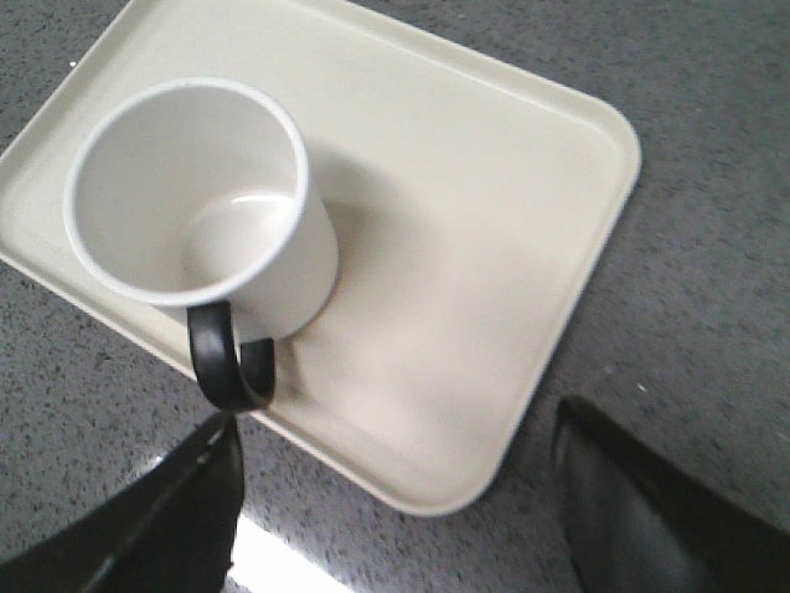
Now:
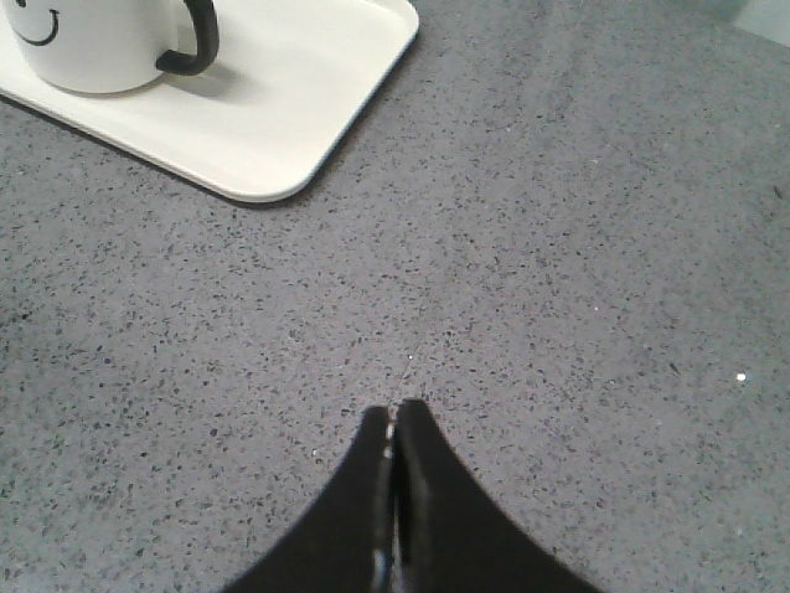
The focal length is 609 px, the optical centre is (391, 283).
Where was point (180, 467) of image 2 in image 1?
out of view
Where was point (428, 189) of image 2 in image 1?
hidden
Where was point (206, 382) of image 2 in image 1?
out of view
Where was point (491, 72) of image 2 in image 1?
[748, 228]
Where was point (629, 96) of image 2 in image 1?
out of view
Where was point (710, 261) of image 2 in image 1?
out of view
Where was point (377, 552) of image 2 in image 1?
on the gripper
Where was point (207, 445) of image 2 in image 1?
out of view
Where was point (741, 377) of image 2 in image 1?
out of view
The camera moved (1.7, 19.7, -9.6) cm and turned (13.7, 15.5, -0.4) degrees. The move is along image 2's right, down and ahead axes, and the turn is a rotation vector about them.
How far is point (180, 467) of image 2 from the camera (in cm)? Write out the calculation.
Same point in image 1: out of view, so can't triangulate
Depth ≈ 24.9 cm
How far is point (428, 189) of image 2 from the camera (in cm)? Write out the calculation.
Same point in image 1: hidden, so can't triangulate
Depth ≈ 35.6 cm
